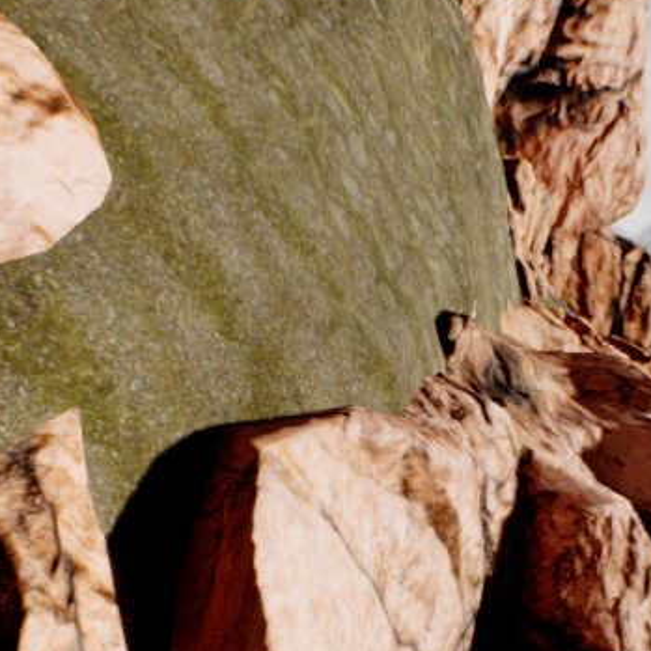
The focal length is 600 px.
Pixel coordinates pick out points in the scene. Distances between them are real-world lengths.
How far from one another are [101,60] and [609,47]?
4956 centimetres

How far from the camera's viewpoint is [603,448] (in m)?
16.9

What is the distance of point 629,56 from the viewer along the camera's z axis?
167 feet

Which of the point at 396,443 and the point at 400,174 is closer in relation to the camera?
the point at 396,443

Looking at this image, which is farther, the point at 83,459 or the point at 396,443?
the point at 396,443

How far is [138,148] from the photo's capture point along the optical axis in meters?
9.48

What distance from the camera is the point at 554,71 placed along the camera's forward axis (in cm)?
4881

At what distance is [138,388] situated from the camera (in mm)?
7268

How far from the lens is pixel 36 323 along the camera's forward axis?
6.58 m

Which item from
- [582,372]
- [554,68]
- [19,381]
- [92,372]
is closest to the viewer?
[19,381]

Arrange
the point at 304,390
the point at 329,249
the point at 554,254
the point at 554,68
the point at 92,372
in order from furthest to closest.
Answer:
the point at 554,254 > the point at 554,68 > the point at 329,249 > the point at 304,390 > the point at 92,372

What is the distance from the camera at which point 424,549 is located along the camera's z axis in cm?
1043

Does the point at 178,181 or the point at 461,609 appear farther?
the point at 461,609

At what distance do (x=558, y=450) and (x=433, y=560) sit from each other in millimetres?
6952

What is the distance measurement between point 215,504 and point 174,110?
6769 millimetres

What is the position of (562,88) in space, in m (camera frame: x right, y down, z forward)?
(20.17, -19.47, 52.55)

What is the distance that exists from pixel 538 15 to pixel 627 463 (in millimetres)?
39873

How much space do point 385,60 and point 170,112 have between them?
11.9m

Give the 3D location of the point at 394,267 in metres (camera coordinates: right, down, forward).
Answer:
(1.79, -1.35, 15.30)

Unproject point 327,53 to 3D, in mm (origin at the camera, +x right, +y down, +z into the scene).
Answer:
(157, -7034, 17252)

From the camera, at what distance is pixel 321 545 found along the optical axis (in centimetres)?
730

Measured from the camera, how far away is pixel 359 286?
43.2 feet

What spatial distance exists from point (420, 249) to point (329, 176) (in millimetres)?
4381
